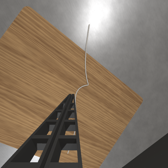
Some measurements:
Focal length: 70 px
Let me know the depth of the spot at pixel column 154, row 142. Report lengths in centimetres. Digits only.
33.8
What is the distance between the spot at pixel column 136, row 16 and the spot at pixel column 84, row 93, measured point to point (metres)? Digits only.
0.365
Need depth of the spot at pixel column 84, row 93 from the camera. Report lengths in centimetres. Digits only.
25.1
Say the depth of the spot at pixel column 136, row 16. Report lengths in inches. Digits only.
10.2
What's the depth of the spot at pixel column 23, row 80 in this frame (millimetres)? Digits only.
213
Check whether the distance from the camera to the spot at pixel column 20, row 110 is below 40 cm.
yep
